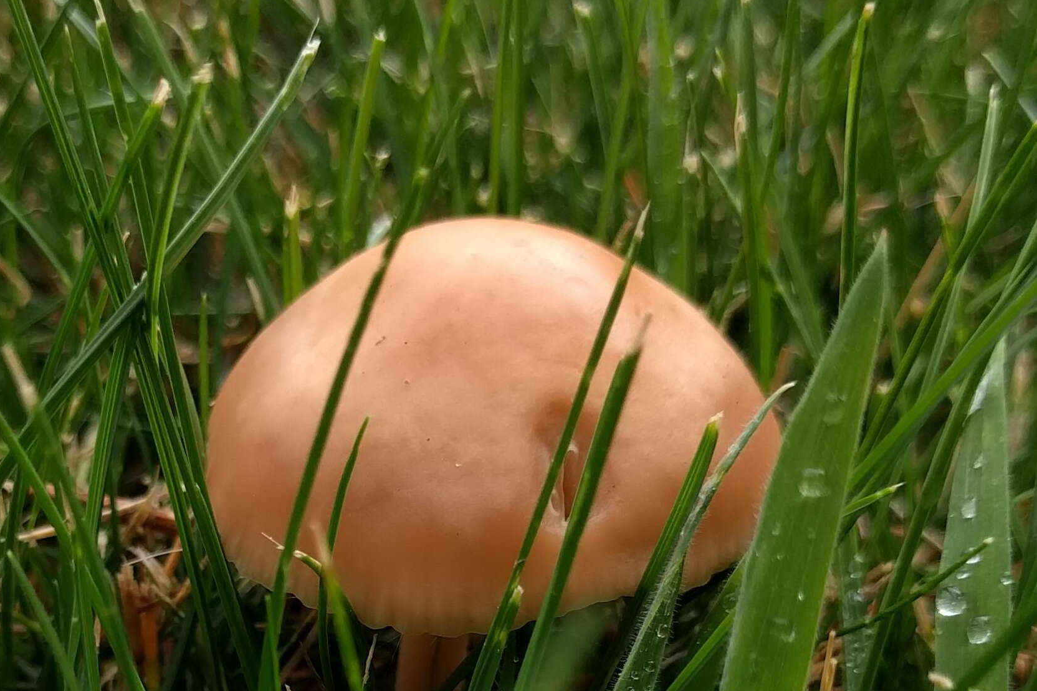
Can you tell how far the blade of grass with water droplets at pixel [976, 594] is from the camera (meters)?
approx. 0.090 m
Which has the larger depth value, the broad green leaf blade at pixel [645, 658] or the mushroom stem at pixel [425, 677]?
the mushroom stem
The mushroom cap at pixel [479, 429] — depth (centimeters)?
approx. 8.8 cm
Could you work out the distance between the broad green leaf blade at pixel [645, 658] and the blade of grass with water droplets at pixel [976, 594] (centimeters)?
approx. 2.5 cm
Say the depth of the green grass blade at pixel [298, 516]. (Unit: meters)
approx. 0.080 m
